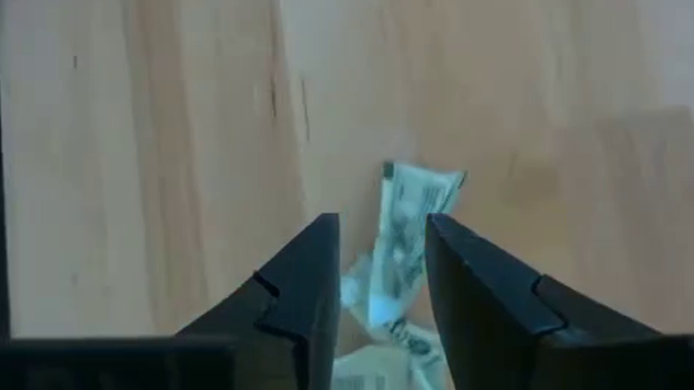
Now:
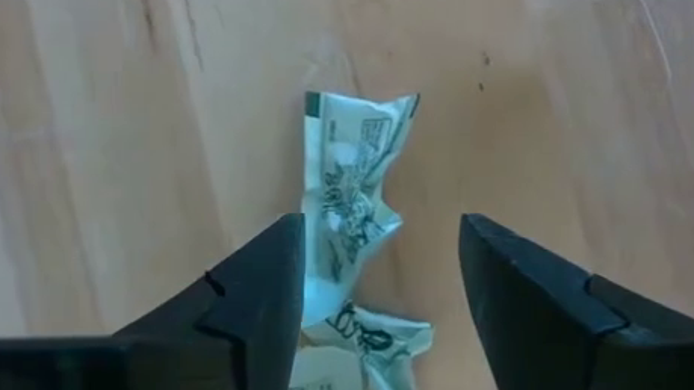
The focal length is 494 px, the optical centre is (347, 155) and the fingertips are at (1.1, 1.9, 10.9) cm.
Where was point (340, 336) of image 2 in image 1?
[395, 339]
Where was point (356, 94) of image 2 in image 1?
[421, 166]
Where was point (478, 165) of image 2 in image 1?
[506, 228]
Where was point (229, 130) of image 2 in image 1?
[324, 185]
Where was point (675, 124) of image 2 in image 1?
[650, 214]
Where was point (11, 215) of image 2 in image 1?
[152, 234]
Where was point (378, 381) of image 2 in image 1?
[420, 376]
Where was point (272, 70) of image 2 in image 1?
[361, 145]
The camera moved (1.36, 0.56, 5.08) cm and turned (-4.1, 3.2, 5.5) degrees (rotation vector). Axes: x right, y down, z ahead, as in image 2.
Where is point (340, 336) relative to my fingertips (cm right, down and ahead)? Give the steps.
Same point in image 1: (395, 339)
Lens distortion: small
Corrected for the turn = (395, 339) rotated by (4.1, -3.2, -5.5) degrees = (382, 295)
Shift in x = 382 − 340 = 42 px
Pixels from centre = 382 − 347 = 35 px
Depth = (focal length × move right − pixels from centre × move ahead) ÷ shift = (494 × 1.36 − 35 × 5.08) ÷ 42 = (671.84 − 177.8) ÷ 42 = 494.04 ÷ 42 = 11.8 cm
Right of the camera = (x − centre x) × depth ÷ focal length = (340 − 347) × 11.8 ÷ 494 = -0.2 cm
Down from the camera = (y − centre y) × depth ÷ focal length = (336 − 155) × 11.8 ÷ 494 = 4.3 cm
Offset = (right, down, depth) − fingertips = (-0.2, 4.3, 11.8) − (1.1, 1.9, 10.9) = (-1.3, 2.4, 0.9) cm
Would closing now pinch that exact spot? no
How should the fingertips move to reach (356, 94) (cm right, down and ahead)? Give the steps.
Same point in image 1: (421, 166)
Lens distortion: small
Corrected for the turn = (421, 166) rotated by (4.1, -3.2, -5.5) degrees = (392, 125)
Shift in x = 392 − 356 = 36 px
Pixels from centre = 392 − 347 = 45 px
Depth = (focal length × move right − pixels from centre × move ahead) ÷ shift = (494 × 1.36 − 45 × 5.08) ÷ 36 = (671.84 − 228.6) ÷ 36 = 443.24 ÷ 36 = 12.3 cm
Right of the camera = (x − centre x) × depth ÷ focal length = (356 − 347) × 12.3 ÷ 494 = 0.2 cm
Down from the camera = (y − centre y) × depth ÷ focal length = (94 − 155) × 12.3 ÷ 494 = -1.5 cm
Offset = (right, down, depth) − fingertips = (0.2, -1.5, 12.3) − (1.1, 1.9, 10.9) = (-0.9, -3.4, 1.4) cm
Would closing now pinch that exact spot? no
